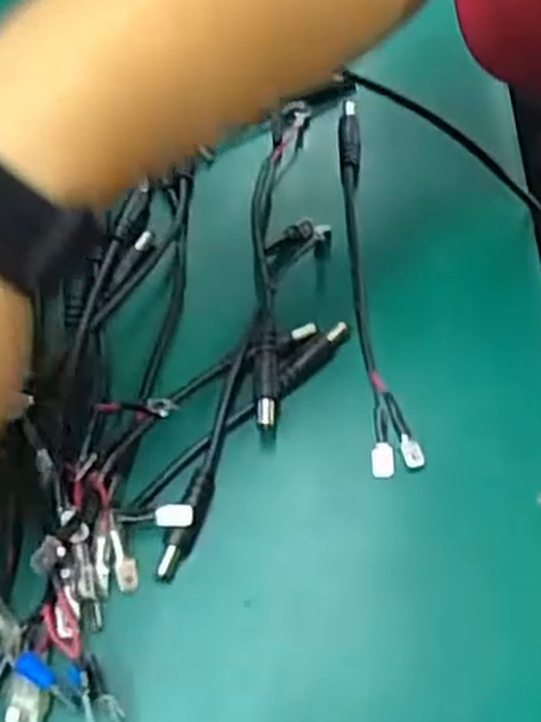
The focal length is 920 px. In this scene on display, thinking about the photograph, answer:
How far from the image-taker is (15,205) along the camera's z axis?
0.686 feet

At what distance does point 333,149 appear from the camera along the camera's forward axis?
0.372 meters

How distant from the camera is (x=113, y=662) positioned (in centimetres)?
28.5

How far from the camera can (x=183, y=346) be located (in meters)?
0.364

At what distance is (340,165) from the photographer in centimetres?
36.9

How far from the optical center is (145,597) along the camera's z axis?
29.4 cm

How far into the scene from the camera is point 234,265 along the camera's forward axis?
0.370 m
